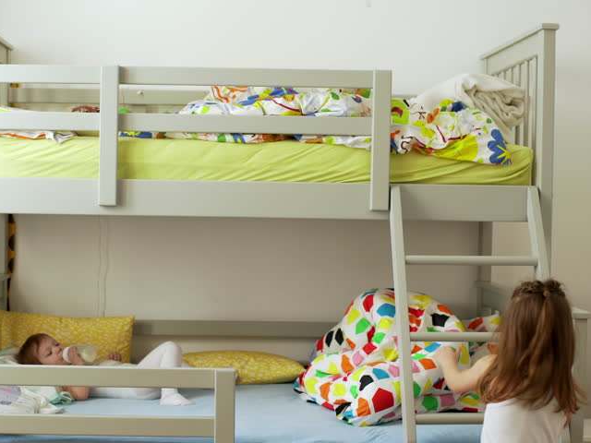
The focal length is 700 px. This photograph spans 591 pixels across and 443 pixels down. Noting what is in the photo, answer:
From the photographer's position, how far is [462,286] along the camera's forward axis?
127 inches

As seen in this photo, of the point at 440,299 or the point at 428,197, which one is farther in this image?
the point at 440,299

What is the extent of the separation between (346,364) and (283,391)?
0.31m

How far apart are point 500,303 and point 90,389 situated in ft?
5.51

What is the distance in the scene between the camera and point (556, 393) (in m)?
1.67

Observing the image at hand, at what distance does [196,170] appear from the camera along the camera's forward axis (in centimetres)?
235

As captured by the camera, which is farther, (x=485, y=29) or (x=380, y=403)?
(x=485, y=29)

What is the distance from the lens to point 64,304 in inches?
121

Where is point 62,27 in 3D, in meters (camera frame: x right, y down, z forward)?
(-1.02, -0.85, 3.03)

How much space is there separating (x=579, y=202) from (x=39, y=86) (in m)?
2.46

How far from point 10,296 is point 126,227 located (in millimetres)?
599

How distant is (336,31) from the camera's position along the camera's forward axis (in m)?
3.13

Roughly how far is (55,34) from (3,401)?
1640mm

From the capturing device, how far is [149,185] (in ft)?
7.64

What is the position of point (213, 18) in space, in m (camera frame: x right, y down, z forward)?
(-0.36, -0.89, 3.08)

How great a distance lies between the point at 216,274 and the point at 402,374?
1.20 metres

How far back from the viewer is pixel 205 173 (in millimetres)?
2348

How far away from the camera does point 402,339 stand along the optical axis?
7.22 feet

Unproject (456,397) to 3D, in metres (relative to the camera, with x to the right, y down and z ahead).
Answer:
(0.54, 0.59, 2.39)

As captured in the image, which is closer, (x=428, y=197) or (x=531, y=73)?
(x=428, y=197)

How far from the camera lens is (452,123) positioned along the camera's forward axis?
7.98ft
